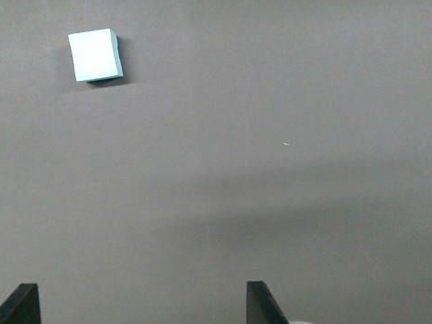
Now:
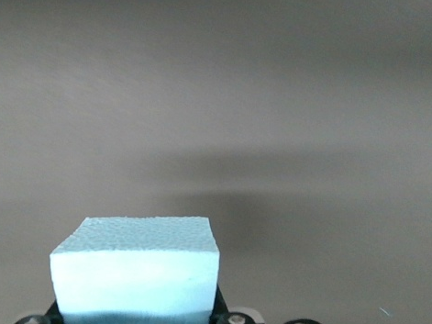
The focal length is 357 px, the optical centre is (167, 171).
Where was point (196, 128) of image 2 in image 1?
[137, 18]
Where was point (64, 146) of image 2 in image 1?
[47, 40]
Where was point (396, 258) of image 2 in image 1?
[289, 102]
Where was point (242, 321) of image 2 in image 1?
on the gripper
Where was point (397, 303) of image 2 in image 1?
[295, 136]
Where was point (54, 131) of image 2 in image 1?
[39, 30]
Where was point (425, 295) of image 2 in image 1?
[313, 128]
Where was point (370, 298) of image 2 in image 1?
[275, 134]
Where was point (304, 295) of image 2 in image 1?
[227, 135]
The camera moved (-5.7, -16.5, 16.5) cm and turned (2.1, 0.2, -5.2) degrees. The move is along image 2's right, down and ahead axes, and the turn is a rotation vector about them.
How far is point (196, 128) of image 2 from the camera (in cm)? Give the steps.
In image 1: (137, 18)
Lens distortion: small
Corrected for the turn = (137, 18) rotated by (-2.1, -0.2, 5.2) degrees = (149, 31)
Parallax in y = 31 - 128 = -97 px
Pixels from centre = 31 - 171 = -140 px
Depth = (focal length * move down - pixels from centre * move ahead) / parallax = (357 * (-16.5) - (-140) * 16.5) / (-97) = (-5890.5 - (-2310)) / (-97) = -3580.5 / (-97) = 36.9 cm
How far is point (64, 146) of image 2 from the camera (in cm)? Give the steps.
In image 1: (47, 40)
Lens distortion: small
Corrected for the turn = (47, 40) rotated by (-2.1, -0.2, 5.2) degrees = (59, 44)
Parallax in y = 44 - 146 = -102 px
Pixels from centre = 44 - 171 = -127 px
Depth = (focal length * move down - pixels from centre * move ahead) / parallax = (357 * (-16.5) - (-127) * 16.5) / (-102) = (-5890.5 - (-2095.5)) / (-102) = -3795 / (-102) = 37.2 cm
